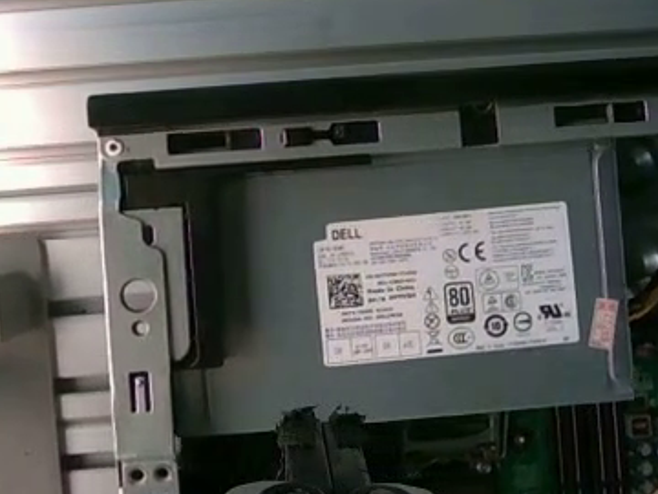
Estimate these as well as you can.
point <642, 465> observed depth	37.0 cm
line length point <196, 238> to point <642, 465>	27.3 cm
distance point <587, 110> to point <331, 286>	9.0 cm
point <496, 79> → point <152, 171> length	10.2 cm
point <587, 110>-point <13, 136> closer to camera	Point <587, 110>
